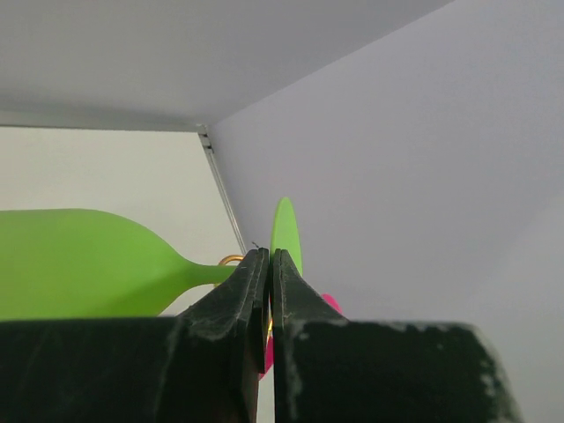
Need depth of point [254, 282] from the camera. Around 10.1cm
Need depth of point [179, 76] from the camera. Around 53.5cm
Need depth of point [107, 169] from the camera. Around 53.8cm
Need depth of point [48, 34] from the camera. Around 34.8cm
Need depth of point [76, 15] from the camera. Around 33.3cm
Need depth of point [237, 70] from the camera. Around 58.5cm
